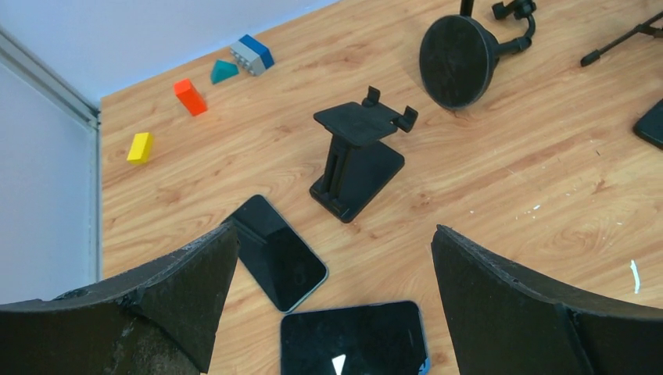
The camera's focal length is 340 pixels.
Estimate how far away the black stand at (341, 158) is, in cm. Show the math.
Physical size ~ 13.9 cm
Opposite edges: (311, 193), (388, 107)
Apparent size = sqrt((388 - 311)**2 + (193 - 107)**2) = 115 px
Depth = focal length * physical size / apparent size = 340 * 13.9 / 115 = 41.1 cm
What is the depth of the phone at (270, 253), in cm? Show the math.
Physical size ~ 6.8 cm
Opposite edges: (250, 272), (294, 233)
Apparent size = sqrt((294 - 250)**2 + (272 - 233)**2) = 59 px
Depth = focal length * physical size / apparent size = 340 * 6.8 / 59 = 39.2 cm
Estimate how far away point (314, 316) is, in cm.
35.5
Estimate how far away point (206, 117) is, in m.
0.537
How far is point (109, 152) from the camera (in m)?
0.537
